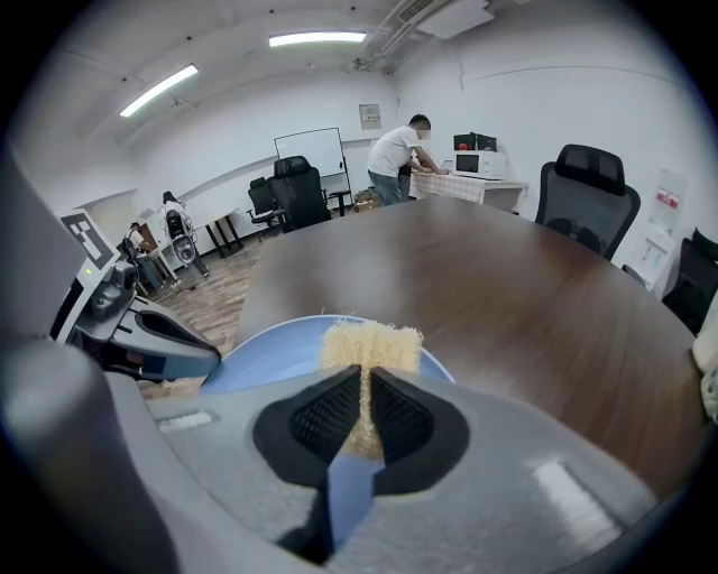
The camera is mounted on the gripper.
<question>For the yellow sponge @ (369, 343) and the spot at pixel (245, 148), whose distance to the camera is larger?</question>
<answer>the spot at pixel (245, 148)</answer>
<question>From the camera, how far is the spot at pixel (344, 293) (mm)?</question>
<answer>about 260 millimeters</answer>
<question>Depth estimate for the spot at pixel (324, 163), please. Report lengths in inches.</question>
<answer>about 116.7 inches</answer>
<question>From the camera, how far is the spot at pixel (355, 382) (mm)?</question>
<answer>about 99 millimeters</answer>
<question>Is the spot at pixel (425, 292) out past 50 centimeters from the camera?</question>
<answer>nope</answer>
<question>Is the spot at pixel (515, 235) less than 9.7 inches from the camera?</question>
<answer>nope</answer>
